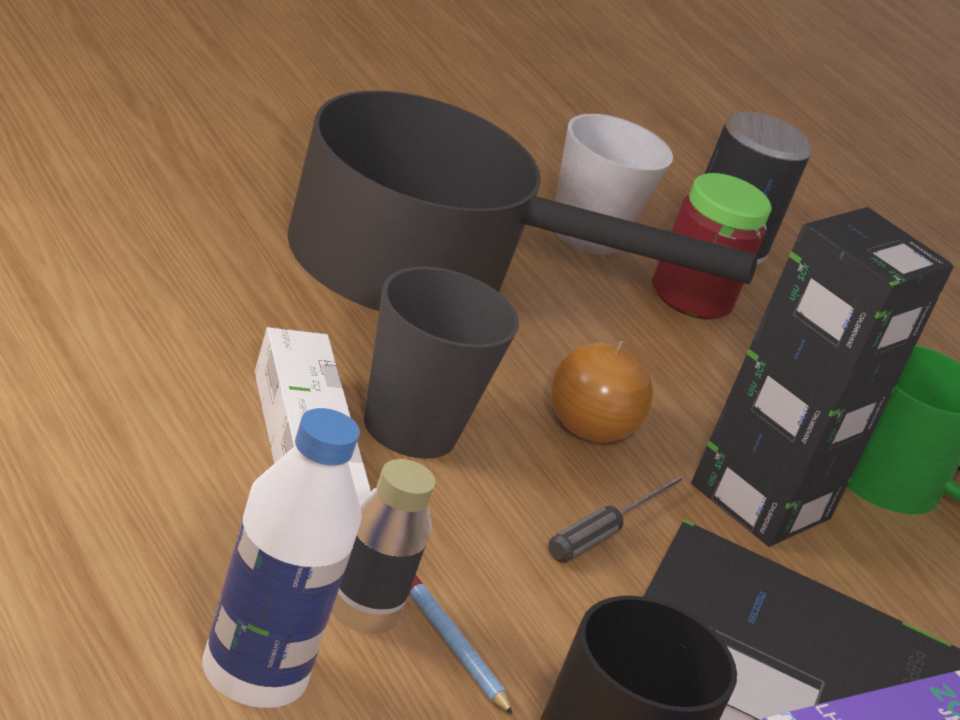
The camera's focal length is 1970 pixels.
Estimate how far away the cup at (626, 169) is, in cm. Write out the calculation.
Real span ~ 7.9 cm
Edge pixels: (563, 153), (661, 179)
Apparent span = sqrt((661 - 563)**2 + (179 - 153)**2) = 101 px
Depth = focal length * real span / apparent span = 1970 * 7.9 / 101 = 154.1 cm
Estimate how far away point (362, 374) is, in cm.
133.0
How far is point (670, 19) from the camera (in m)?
2.055
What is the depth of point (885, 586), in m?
1.300
